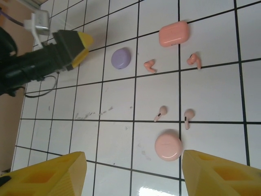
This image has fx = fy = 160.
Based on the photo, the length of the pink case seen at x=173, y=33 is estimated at 6.2 cm.
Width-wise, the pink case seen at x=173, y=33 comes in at 4.3 cm.
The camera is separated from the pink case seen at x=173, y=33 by 31.6 cm.
